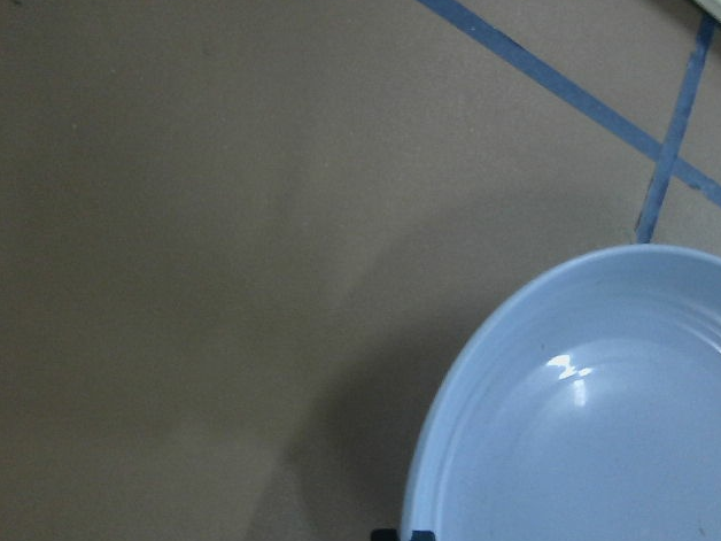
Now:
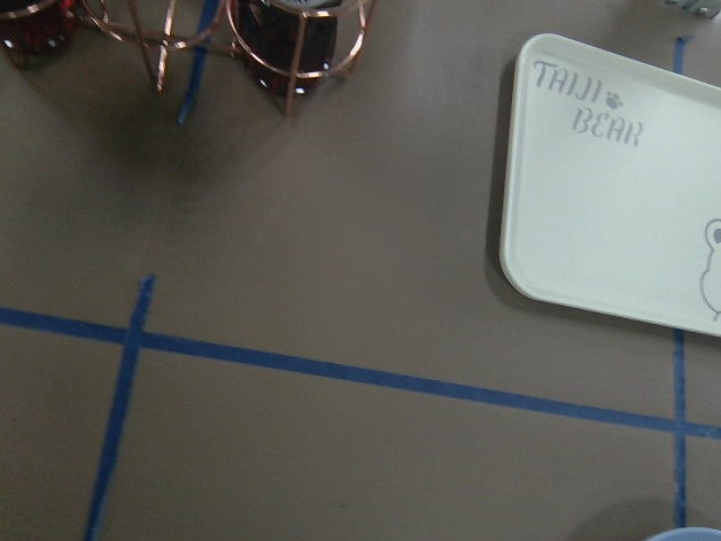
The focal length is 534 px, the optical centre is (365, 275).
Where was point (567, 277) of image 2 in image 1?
out of view
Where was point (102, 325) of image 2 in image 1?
out of view
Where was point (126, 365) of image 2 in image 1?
out of view
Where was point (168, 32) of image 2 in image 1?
out of view
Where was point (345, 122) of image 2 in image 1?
out of view
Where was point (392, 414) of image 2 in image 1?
out of view
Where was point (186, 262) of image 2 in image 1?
out of view
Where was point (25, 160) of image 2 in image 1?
out of view
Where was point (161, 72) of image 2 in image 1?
out of view
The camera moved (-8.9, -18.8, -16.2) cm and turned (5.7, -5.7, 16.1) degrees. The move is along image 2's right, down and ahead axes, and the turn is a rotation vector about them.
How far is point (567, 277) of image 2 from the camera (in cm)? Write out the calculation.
Match in image 1: out of view, so can't triangulate
Estimated depth ~ 40.5 cm
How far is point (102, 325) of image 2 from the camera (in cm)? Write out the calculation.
Match in image 1: out of view, so can't triangulate
Estimated depth ~ 33.6 cm
